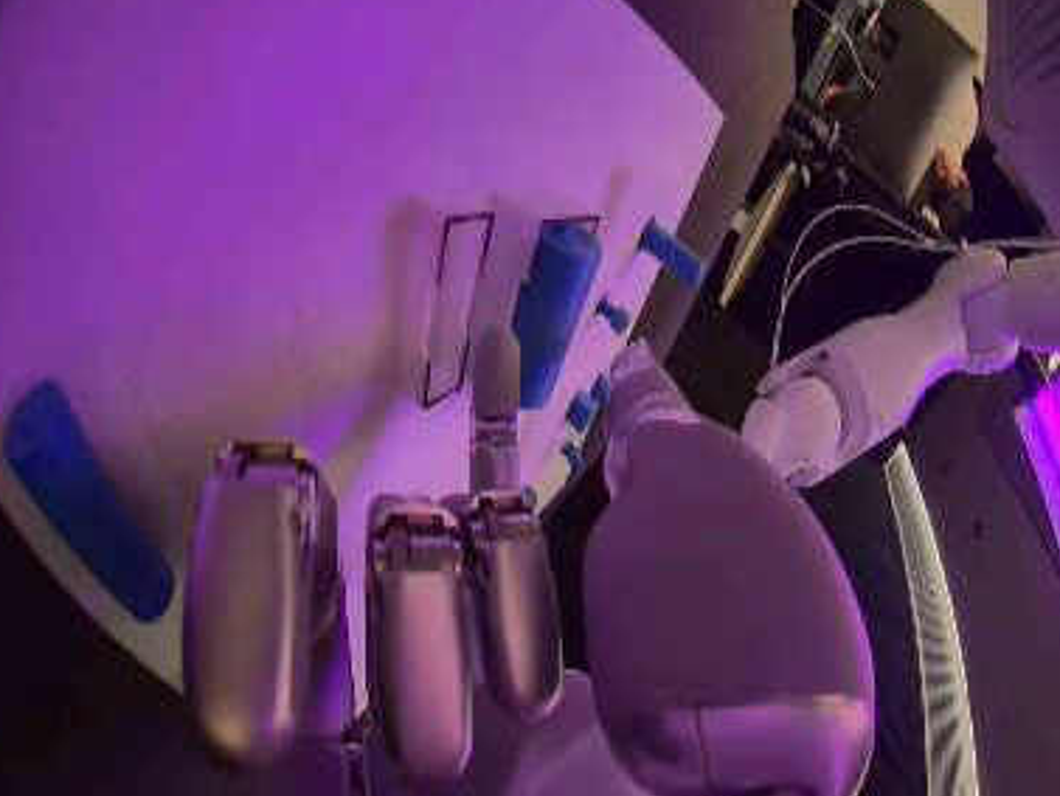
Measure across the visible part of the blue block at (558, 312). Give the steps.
Real size ≈ 2.4 cm
Endpoints: (519, 299), (581, 320)
Apparent size = √((581 − 519)² + (320 − 299)²) = 65 px
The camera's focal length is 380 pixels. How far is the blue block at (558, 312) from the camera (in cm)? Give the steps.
Distance from the camera = focal length × real size ÷ apparent size = 380 × 2.4 ÷ 65 = 14.0 cm
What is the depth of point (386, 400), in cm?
12.4
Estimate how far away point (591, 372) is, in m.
0.306
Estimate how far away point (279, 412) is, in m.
0.086
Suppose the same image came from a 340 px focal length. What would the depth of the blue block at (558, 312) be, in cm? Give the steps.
Distance from the camera = focal length × real size ÷ apparent size = 340 × 2.4 ÷ 65 = 12.6 cm
